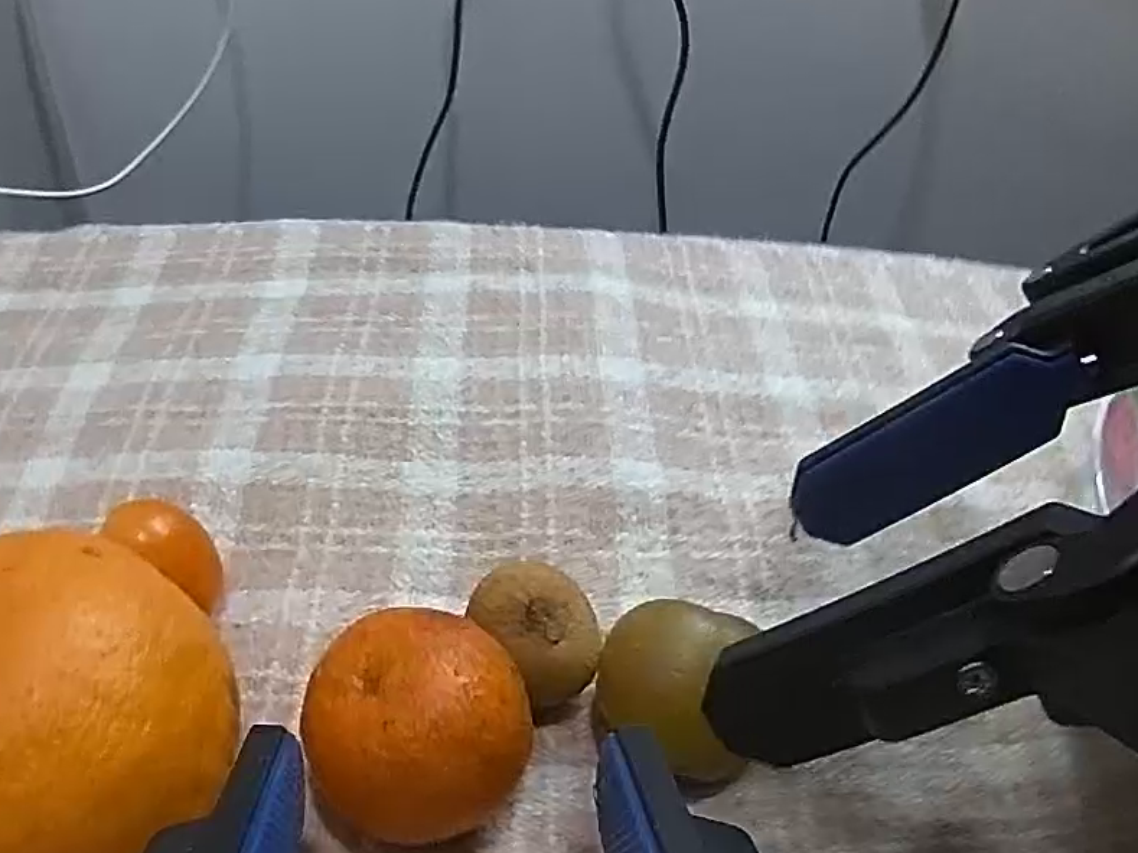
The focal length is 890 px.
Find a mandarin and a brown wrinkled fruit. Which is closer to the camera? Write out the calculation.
Mandarin: pixel (420, 728), depth ~ 13.3 cm
Brown wrinkled fruit: pixel (535, 631), depth ~ 15.9 cm
Compare the depths: 13.3 < 15.9
Closer: mandarin
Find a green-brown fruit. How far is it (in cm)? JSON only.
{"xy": [658, 681], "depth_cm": 14.8}
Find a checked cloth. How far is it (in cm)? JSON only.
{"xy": [470, 371], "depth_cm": 23.4}
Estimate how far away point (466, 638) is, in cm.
14.3
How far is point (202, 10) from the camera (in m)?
0.384
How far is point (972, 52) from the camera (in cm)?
38.3
